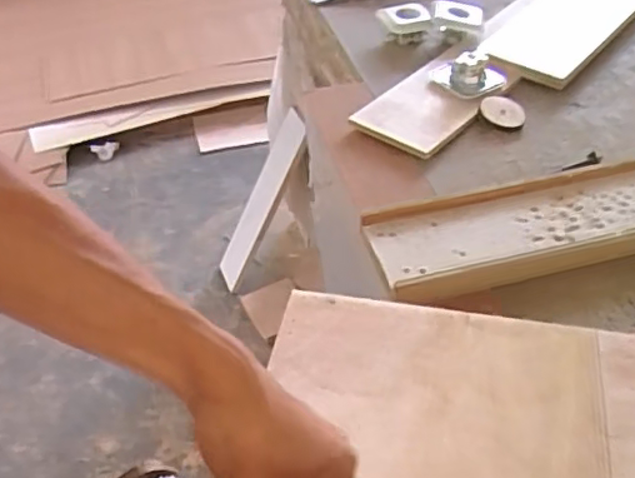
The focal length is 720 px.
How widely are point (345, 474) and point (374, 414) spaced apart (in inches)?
5.85

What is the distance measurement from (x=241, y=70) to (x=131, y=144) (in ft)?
1.352

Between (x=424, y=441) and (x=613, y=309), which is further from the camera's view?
(x=613, y=309)

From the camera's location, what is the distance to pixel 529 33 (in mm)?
991

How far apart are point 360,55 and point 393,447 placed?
0.652m

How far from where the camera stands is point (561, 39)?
0.994 m

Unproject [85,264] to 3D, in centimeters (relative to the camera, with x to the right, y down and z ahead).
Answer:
(-12.1, 1.3, 37.9)

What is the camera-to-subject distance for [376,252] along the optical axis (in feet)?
2.329

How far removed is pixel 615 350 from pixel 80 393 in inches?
49.26

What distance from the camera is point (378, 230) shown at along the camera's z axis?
0.725 m

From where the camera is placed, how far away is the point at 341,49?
1.116 m

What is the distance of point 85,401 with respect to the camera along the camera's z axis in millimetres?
1545

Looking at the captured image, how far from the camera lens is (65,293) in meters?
0.380

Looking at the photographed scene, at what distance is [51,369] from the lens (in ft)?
5.262

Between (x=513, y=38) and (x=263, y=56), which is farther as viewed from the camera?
(x=263, y=56)

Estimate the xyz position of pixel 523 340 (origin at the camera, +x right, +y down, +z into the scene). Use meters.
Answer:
(0.172, 0.085, 0.600)

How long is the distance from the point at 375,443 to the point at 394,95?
1.608 ft

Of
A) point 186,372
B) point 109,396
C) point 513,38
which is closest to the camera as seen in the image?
point 186,372

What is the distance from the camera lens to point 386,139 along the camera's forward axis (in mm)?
853

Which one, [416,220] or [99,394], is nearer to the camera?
[416,220]

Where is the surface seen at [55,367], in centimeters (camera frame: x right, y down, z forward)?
(-57.5, 28.0, 160.3)

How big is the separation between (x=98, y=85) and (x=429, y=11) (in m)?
1.649

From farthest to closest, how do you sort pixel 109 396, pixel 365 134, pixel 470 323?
pixel 109 396, pixel 365 134, pixel 470 323
